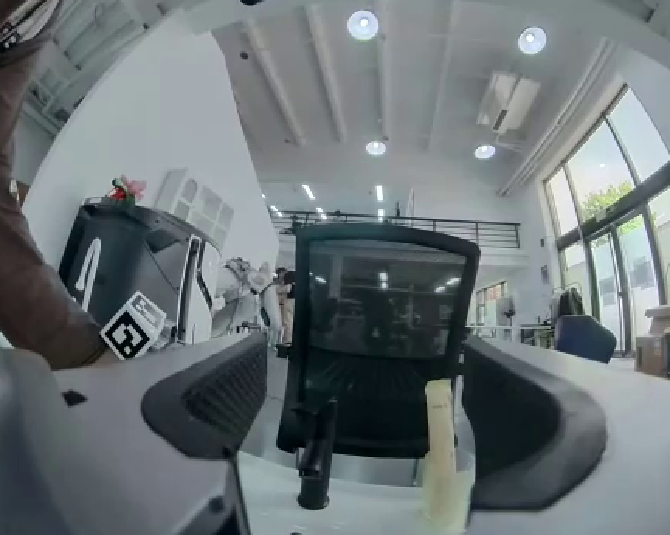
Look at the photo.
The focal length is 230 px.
1. Quick one: depth of the point at (230, 44)? No need to be exact. Tell me briefly.
It's 354cm away.
2. Need to know if the point at (497, 207) is further from the camera than the point at (205, 228).
Yes
3. distance camera the point at (571, 134)
No need to be exact. Tell me briefly.
The camera is 280cm from the point at (571, 134).
4. So how far away from us is the point at (193, 231) in this picture? No need to be exact. Tell me briefly.
Looks like 108cm.
5. Estimate depth: the point at (489, 154). No need to be exact. Tell me briefly.
I'd estimate 446cm.
6. Give me the range from the camera to the point at (372, 327). No need to be exact. Tell me briefly.
About 61cm.
